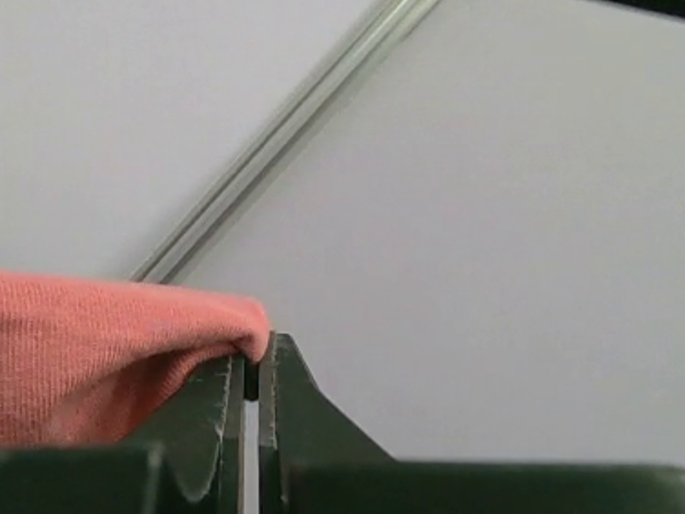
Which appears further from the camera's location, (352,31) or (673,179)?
(352,31)

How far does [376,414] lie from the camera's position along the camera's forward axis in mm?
498

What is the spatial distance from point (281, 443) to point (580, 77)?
1.728ft

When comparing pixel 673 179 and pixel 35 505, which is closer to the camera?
pixel 35 505

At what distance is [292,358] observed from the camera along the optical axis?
124mm

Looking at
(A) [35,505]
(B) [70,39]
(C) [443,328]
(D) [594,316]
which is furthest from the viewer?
(B) [70,39]

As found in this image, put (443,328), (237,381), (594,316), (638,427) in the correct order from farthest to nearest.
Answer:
(443,328), (594,316), (638,427), (237,381)

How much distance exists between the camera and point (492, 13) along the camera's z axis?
646 millimetres

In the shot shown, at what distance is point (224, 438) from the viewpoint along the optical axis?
88 millimetres

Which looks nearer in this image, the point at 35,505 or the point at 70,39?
the point at 35,505

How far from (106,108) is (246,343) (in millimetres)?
534

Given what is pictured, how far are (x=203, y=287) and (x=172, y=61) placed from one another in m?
0.209

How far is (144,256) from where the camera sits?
69.6 cm

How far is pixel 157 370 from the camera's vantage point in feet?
0.452

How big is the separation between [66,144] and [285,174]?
20.6cm

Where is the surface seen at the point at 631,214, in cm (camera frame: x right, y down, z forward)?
(18.2, -2.7, 47.4)

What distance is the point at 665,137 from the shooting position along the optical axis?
0.489 metres

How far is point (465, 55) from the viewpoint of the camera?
0.637m

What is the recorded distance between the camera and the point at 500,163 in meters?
0.553

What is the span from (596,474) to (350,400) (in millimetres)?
488

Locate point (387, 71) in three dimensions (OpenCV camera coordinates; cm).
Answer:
(4.1, -17.5, 68.5)

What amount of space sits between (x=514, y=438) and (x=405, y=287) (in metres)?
0.146

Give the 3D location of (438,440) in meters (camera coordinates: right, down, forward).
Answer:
(0.060, 0.117, 0.463)
